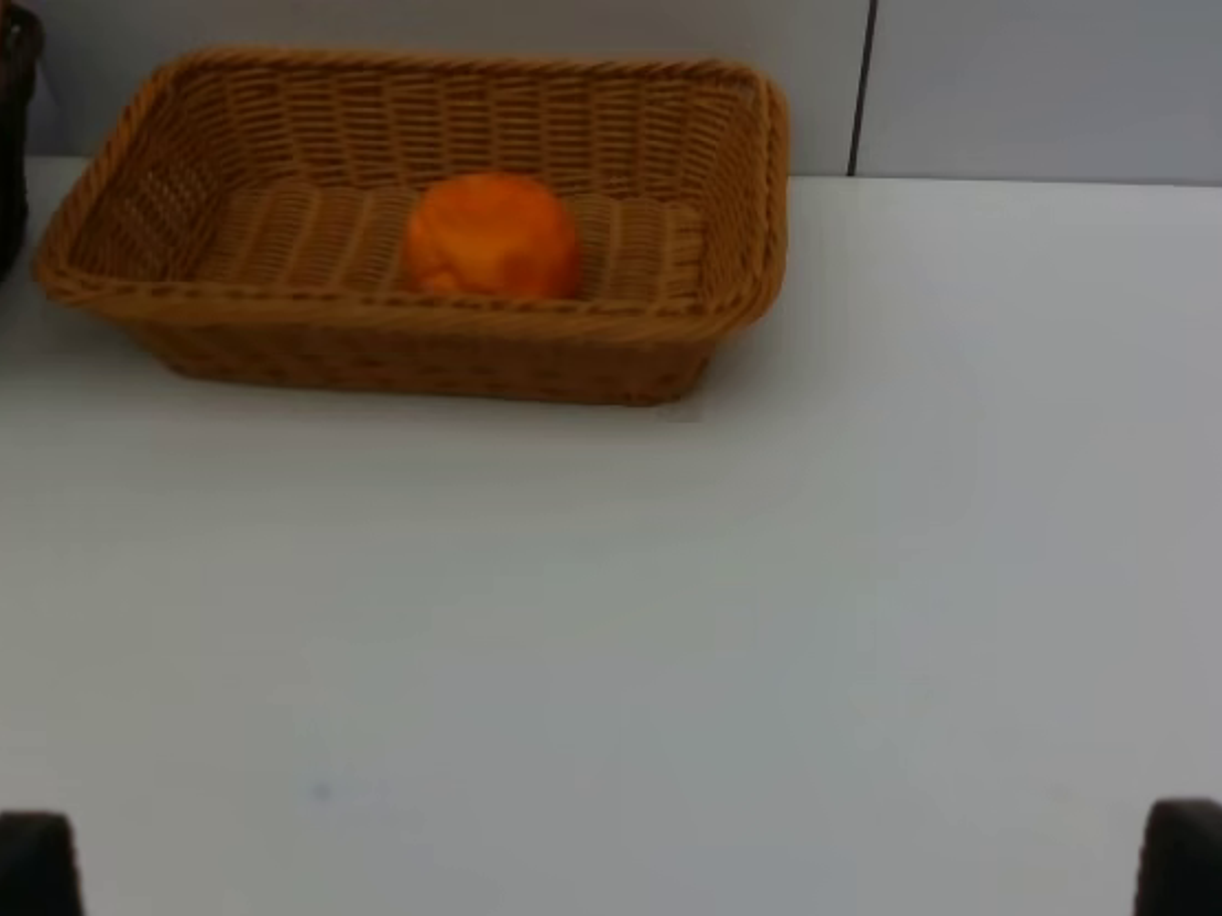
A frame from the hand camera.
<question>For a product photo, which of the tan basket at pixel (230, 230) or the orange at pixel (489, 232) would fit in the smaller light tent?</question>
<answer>the orange</answer>
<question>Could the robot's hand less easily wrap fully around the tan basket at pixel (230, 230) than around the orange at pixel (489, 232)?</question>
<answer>yes</answer>
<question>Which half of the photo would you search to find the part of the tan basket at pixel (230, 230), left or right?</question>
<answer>left</answer>
